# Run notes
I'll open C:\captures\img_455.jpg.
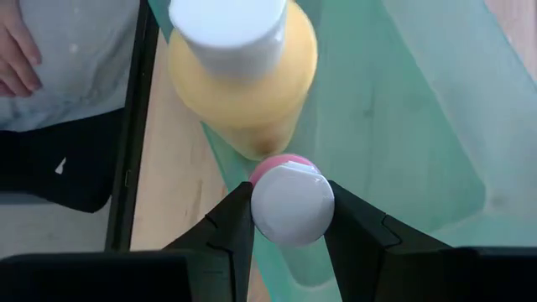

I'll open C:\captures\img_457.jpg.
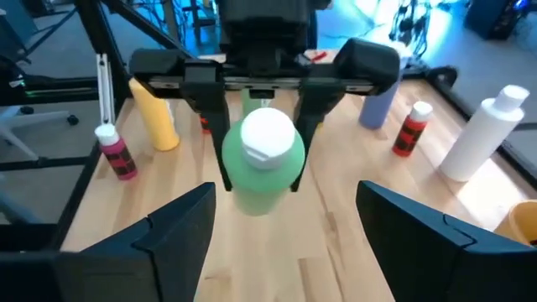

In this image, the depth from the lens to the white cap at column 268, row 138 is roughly 133 mm.
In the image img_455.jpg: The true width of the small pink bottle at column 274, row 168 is 27 mm.
